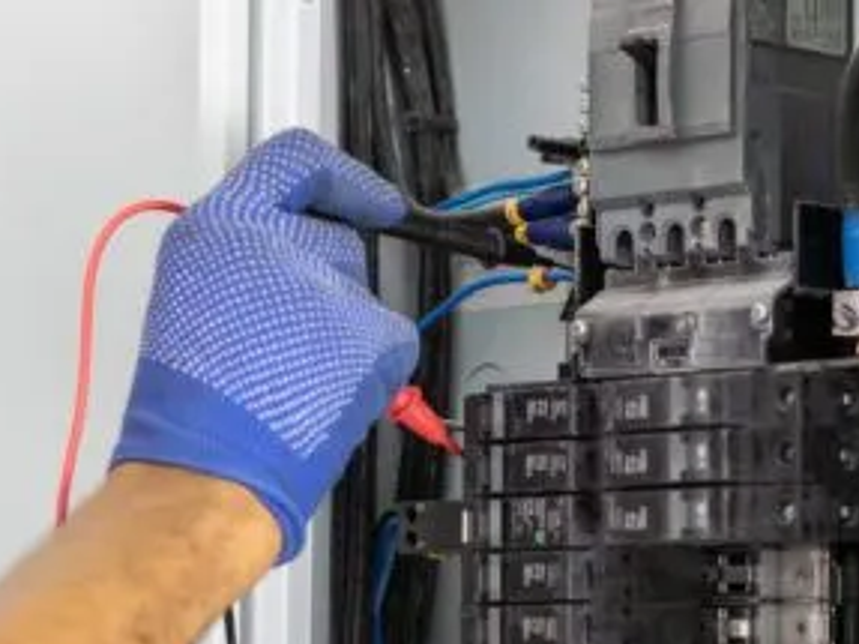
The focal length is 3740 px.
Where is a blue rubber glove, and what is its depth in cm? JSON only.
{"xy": [270, 330], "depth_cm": 116.8}
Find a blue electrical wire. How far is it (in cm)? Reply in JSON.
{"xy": [486, 286], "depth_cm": 147.1}
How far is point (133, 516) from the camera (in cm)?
111.0
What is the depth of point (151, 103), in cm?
144.2
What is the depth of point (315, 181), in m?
1.208
